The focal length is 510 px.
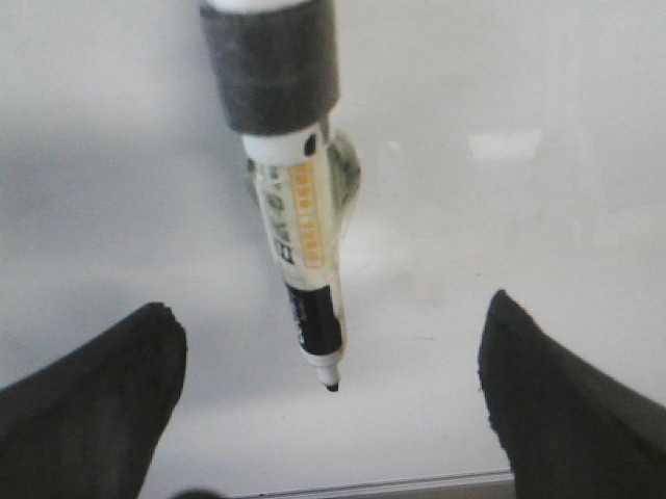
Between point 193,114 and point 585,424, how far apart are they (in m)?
0.102

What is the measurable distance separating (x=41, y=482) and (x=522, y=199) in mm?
133

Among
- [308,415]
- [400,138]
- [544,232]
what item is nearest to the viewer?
[400,138]

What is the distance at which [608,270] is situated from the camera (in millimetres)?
179

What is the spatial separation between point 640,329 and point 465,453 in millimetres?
136

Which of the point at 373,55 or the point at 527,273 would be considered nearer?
the point at 373,55

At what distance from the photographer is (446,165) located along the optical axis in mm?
140

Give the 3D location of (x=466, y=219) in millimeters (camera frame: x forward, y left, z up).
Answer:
(156, -41, 2)

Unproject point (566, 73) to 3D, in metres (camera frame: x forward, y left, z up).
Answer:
(0.123, -0.055, 0.037)

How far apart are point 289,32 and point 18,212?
0.102 meters

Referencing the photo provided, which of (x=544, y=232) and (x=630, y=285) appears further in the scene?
(x=630, y=285)

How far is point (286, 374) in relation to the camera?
21.3 centimetres

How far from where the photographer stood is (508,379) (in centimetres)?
10.2

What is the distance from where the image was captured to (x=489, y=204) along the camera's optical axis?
15.2cm

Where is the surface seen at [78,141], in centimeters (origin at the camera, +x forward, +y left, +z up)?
(12.7, 6.3, 2.1)

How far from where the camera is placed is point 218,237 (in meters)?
0.154

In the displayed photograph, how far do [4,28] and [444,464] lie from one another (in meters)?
0.306

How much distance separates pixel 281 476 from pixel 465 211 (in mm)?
225

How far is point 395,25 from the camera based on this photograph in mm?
111

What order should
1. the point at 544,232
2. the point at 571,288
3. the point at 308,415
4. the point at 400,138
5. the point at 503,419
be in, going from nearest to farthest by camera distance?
the point at 503,419
the point at 400,138
the point at 544,232
the point at 571,288
the point at 308,415

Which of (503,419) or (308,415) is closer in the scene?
(503,419)

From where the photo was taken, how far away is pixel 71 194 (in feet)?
0.458

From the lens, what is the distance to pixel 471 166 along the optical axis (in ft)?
0.464
